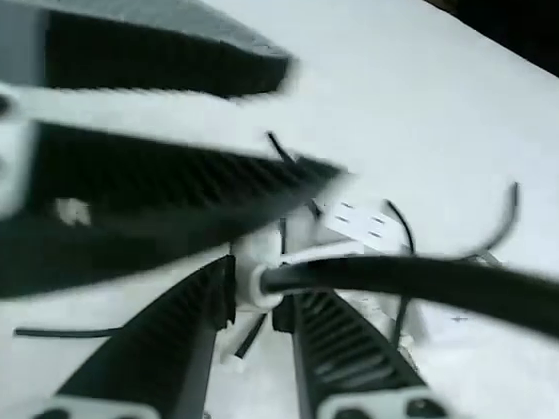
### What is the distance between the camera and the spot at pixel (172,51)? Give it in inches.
Close to 3.5 inches.

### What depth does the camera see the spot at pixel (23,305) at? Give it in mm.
The camera is 246 millimetres from the spot at pixel (23,305).

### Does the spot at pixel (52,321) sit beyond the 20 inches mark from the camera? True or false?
False

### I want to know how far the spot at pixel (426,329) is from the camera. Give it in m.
It's roughly 0.261 metres from the lens.

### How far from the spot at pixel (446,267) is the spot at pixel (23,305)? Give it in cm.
approx 25.0 centimetres

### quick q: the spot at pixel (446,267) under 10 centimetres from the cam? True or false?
True

